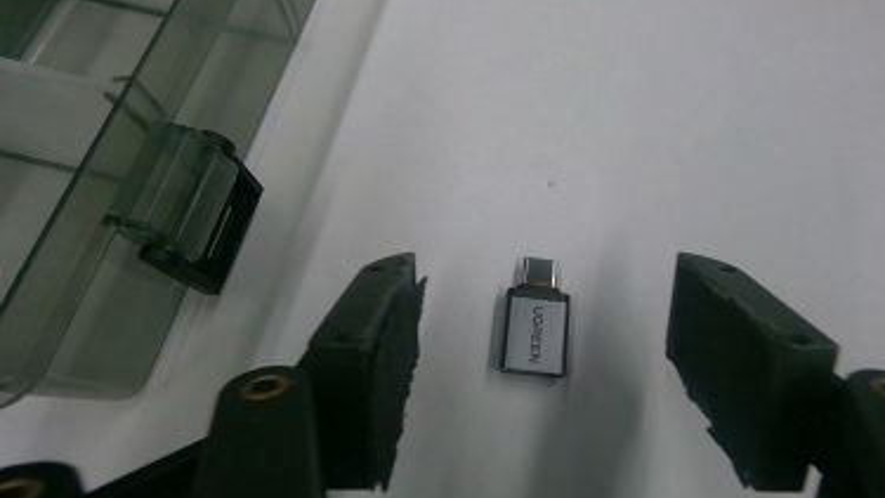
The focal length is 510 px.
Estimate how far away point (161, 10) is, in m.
0.135
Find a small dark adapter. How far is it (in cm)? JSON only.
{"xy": [536, 326], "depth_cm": 11.4}
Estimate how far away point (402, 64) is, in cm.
14.1
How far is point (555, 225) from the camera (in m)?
0.130
